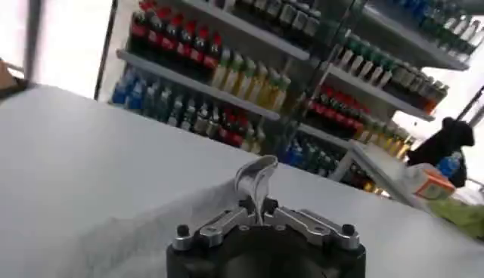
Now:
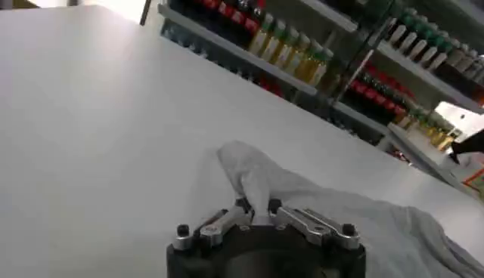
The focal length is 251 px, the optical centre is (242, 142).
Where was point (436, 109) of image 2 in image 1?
[393, 119]
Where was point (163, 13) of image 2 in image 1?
[122, 57]
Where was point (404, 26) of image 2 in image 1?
[351, 51]
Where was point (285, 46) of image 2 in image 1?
[245, 78]
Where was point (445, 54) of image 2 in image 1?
[390, 72]
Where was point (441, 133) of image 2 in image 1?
[398, 141]
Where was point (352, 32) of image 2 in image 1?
[304, 59]
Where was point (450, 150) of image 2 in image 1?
[407, 158]
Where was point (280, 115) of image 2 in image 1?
[228, 170]
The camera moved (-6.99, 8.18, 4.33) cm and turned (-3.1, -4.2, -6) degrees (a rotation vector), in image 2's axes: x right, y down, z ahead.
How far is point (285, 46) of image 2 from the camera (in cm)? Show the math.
Match in image 1: (245, 78)
Lens distortion: small
Corrected for the turn = (245, 78) rotated by (3.1, 4.2, 6) degrees = (271, 65)
Shift in y = 65 - 46 = 19 px
Pixels from centre = 65 - 142 = -77 px
Depth = (focal length * move down - pixels from centre * move ahead) / shift = (251 * 8.18 - (-77) * 4.33) / 19 = (2053.18 - (-333.41)) / 19 = 2386.59 / 19 = 125.6 cm
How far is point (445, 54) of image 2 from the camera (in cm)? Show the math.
Match in image 1: (390, 72)
Lens distortion: small
Corrected for the turn = (390, 72) rotated by (3.1, 4.2, 6) degrees = (426, 71)
Shift in x = 426 - 445 = -19 px
Pixels from centre = 426 - 242 = 184 px
Depth = (focal length * move right - pixels from centre * move ahead) / shift = (251 * (-6.99) - 184 * 4.33) / (-19) = (-1754.49 - 796.72) / (-19) = -2551.21 / (-19) = 134.3 cm
